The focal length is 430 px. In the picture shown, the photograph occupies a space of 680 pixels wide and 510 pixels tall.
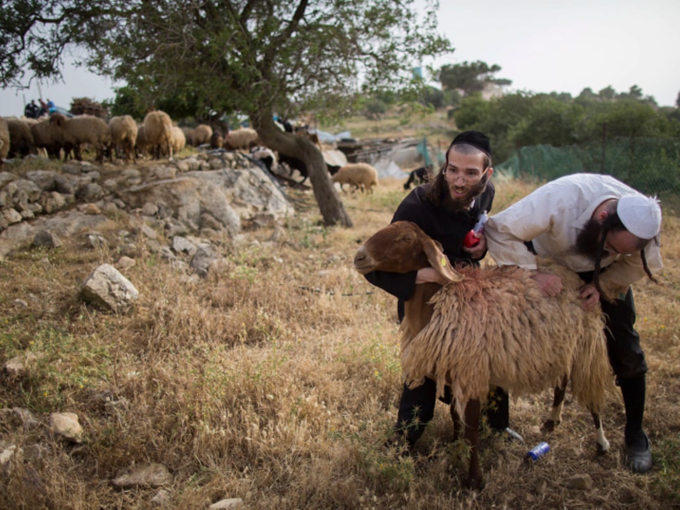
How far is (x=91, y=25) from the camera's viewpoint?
792 centimetres

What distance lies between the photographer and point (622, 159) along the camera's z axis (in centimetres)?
1164

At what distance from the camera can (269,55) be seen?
8159mm

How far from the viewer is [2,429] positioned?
3.05 meters

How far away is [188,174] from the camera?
9363mm

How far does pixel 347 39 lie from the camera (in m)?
8.34

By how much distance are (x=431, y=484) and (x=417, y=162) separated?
24589mm

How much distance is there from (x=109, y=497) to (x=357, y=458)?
1.54 m

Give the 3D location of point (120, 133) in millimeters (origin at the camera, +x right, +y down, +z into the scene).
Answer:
(-5350, -2954, 10394)

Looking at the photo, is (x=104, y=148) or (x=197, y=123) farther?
(x=197, y=123)

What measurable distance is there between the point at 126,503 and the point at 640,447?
3.36m

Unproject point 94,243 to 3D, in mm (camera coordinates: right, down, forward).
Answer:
(-3653, -175, 6342)

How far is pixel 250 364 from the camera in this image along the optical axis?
11.9ft

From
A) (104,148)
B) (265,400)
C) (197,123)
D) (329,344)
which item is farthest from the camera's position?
(197,123)

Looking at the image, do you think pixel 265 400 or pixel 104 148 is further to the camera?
pixel 104 148

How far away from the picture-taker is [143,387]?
348 centimetres

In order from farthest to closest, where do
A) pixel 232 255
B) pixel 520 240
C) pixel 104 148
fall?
pixel 104 148
pixel 232 255
pixel 520 240

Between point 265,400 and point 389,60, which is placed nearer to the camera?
point 265,400

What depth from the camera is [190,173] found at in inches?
371

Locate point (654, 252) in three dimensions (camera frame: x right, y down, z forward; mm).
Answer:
(1725, -12, 2352)

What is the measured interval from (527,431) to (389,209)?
930 cm

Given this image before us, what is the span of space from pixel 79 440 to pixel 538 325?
314 cm

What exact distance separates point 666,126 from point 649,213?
17.8 meters
